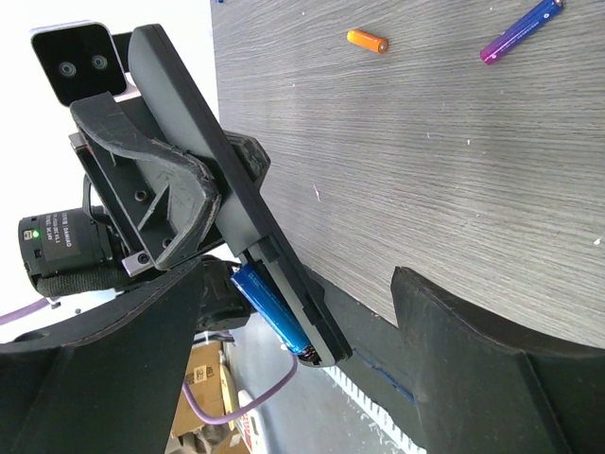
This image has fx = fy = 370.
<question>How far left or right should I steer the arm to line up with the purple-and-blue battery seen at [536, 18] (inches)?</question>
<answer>Right 4.8 inches</answer>
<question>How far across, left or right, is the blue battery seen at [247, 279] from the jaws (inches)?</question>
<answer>Left 0.8 inches</answer>
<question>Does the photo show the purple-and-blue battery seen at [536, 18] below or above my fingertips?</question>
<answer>Above</answer>
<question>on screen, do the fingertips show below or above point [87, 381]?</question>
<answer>Above</answer>
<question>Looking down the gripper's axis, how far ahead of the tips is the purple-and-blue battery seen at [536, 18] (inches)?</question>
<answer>Around 4.8 inches</answer>
